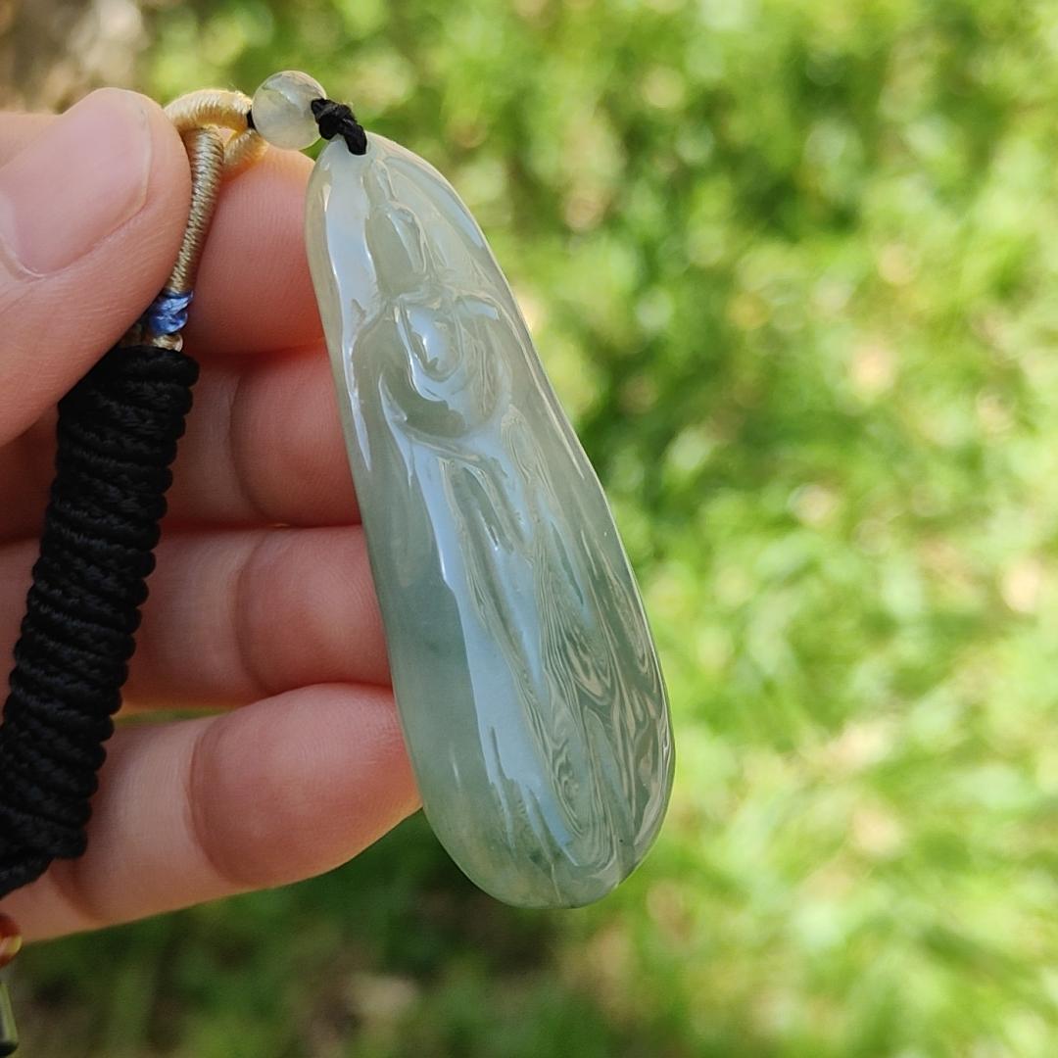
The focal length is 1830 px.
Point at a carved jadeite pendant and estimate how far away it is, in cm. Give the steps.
Position in the image: (484, 545)
Opposite edges: (280, 75), (585, 900)
Span in pixels = sqrt((585 - 280)^2 + (900 - 75)^2) = 880 px
Real span: about 6.6 cm
Distance from the camera = focal length * real span / span in pixels = 1830 * 6.6 / 880 = 13.7 cm
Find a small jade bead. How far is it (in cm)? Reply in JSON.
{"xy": [287, 109], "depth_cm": 14.0}
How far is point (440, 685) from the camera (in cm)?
13.5
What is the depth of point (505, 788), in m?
0.133
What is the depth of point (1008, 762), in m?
0.198
